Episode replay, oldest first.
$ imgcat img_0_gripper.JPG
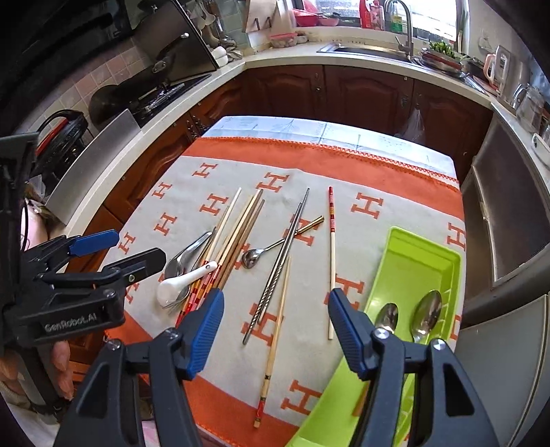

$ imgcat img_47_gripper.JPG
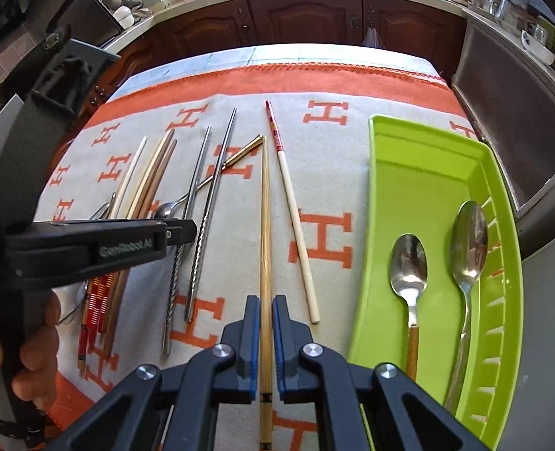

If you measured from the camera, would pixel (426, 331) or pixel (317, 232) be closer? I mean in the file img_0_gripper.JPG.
pixel (426, 331)
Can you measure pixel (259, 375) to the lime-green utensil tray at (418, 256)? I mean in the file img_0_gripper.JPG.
about 265mm
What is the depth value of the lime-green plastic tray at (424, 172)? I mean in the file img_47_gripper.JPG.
about 191mm
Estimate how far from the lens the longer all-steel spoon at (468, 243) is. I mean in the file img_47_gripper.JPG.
about 134mm
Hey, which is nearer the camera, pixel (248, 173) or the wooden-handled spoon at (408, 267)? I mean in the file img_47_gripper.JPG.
the wooden-handled spoon at (408, 267)
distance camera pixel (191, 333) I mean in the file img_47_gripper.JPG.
about 156mm
